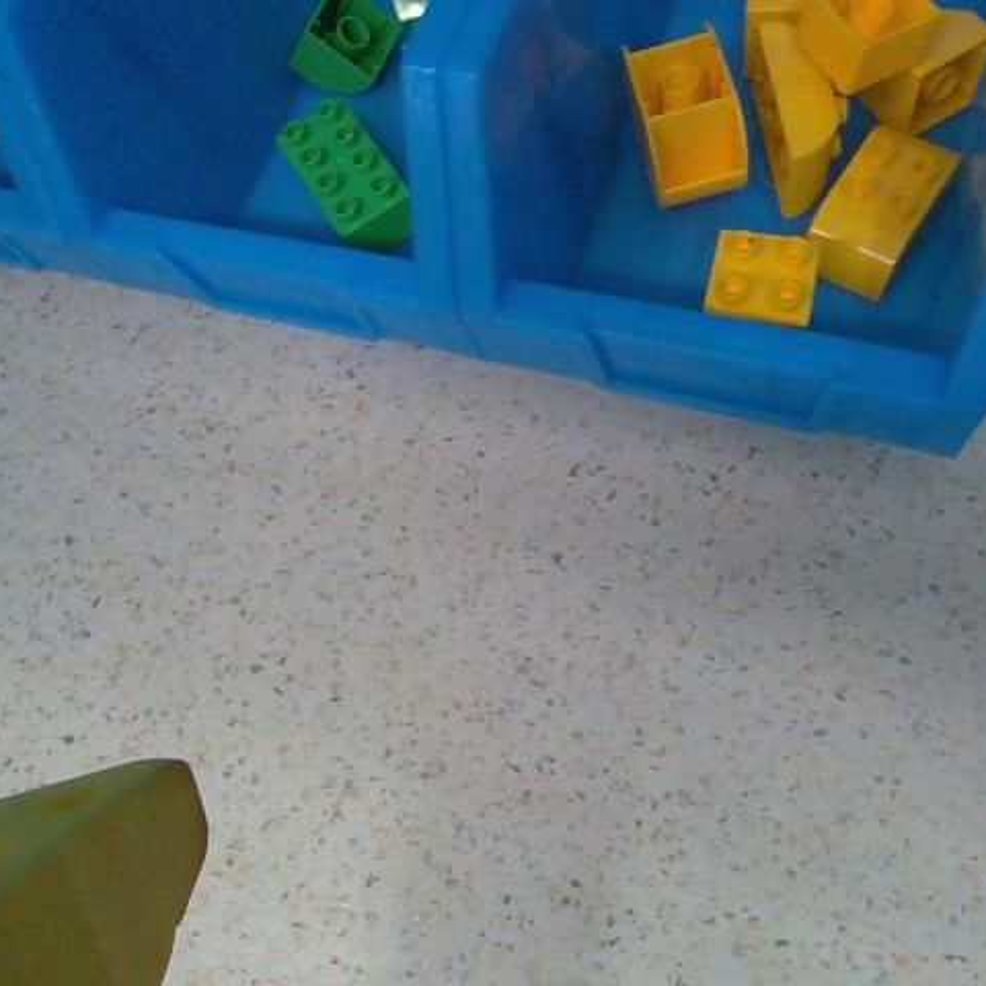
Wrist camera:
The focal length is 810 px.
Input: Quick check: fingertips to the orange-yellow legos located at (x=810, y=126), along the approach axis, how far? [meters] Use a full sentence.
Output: The gripper's remaining advance to be level with the orange-yellow legos located at (x=810, y=126) is 0.231 meters.
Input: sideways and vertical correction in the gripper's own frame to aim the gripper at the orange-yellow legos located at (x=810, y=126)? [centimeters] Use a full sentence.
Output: It's 7.3 centimeters right and 6.6 centimeters up in the gripper's frame.
